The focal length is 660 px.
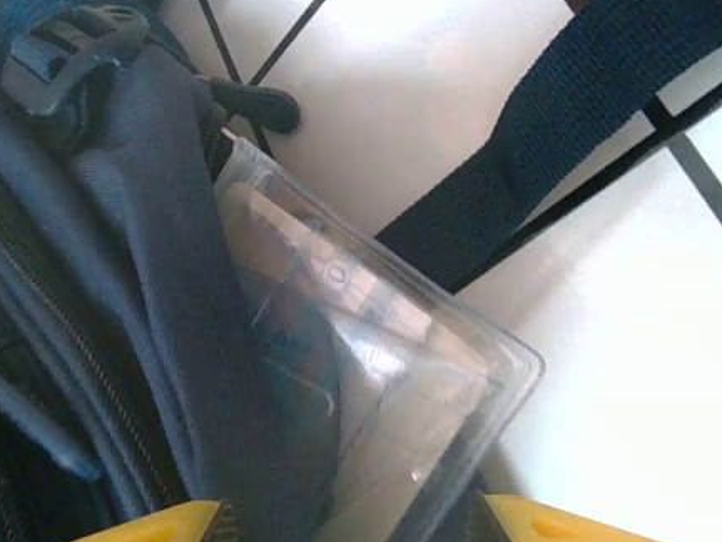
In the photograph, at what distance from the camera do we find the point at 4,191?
13.1 centimetres

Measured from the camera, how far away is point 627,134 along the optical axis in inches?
5.54

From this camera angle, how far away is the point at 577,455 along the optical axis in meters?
0.14

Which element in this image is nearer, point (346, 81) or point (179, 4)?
point (346, 81)

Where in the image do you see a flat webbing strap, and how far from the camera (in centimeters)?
[639, 82], 12.7 centimeters

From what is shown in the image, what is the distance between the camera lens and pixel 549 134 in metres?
0.14

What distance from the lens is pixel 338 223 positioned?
0.14 m

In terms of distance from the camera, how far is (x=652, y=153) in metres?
0.14

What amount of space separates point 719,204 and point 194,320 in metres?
0.10

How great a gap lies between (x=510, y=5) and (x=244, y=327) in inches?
3.91

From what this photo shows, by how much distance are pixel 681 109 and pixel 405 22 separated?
0.08m

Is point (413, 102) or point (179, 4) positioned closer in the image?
point (413, 102)

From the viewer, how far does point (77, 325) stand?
0.12 m

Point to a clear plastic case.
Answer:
[388,383]

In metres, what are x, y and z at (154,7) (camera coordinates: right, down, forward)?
(-0.082, -0.104, 0.259)

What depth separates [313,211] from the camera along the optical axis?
0.14 meters

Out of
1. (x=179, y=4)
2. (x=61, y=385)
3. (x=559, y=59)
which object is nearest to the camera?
(x=61, y=385)

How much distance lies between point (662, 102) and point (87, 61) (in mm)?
121

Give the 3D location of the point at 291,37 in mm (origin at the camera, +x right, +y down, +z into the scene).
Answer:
(-22, -74, 211)
